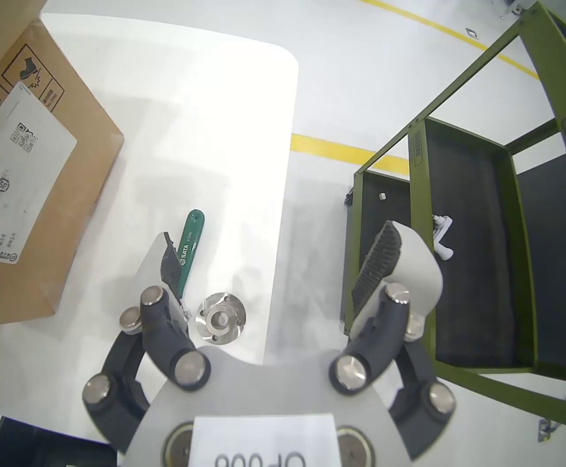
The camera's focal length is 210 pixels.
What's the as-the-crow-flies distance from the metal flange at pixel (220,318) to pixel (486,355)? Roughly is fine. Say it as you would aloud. seventy-two centimetres
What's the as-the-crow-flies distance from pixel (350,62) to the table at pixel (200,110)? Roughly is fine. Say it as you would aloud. one hundred forty-one centimetres
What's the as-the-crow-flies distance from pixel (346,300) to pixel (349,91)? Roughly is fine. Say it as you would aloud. one hundred fifteen centimetres
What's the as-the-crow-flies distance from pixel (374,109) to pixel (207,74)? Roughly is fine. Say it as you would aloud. one hundred nineteen centimetres
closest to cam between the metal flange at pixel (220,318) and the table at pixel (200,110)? the metal flange
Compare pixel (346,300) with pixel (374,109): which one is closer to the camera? pixel (346,300)
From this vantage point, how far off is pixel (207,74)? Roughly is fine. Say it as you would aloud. thirty-three centimetres
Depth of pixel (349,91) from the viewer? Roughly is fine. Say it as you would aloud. one hundred nineteen centimetres
